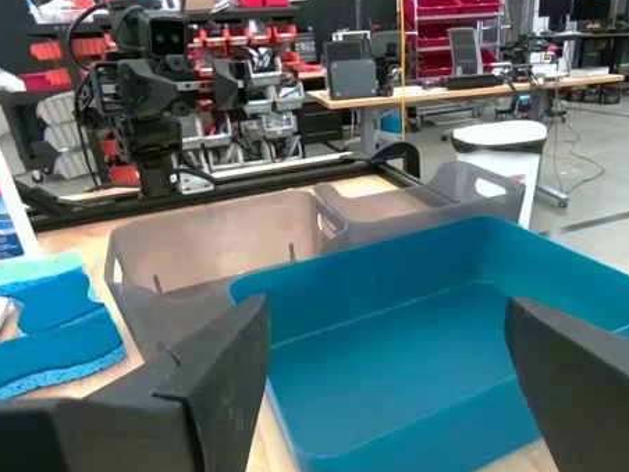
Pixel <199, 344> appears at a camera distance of 8cm.
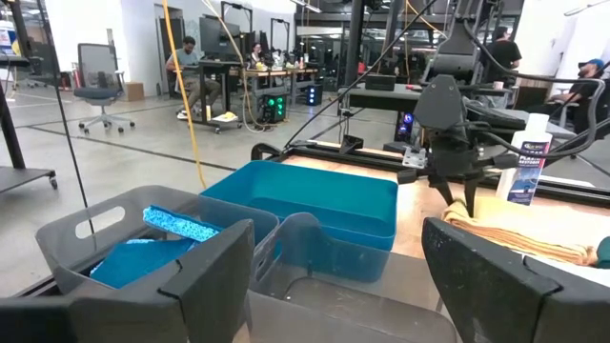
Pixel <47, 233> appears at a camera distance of 29cm.
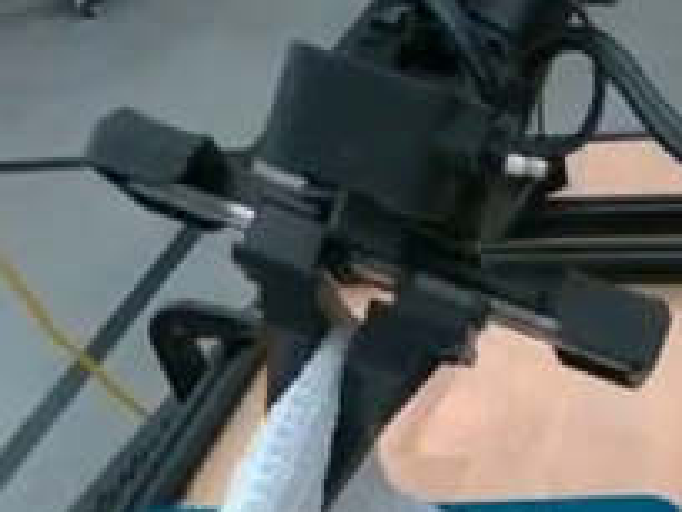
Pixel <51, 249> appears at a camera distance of 278cm.
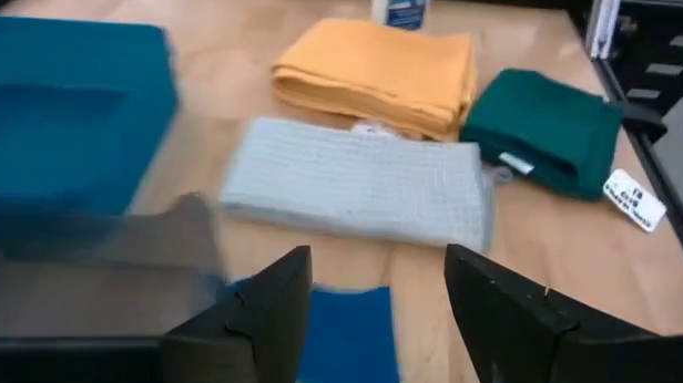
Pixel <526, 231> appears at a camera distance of 29cm.
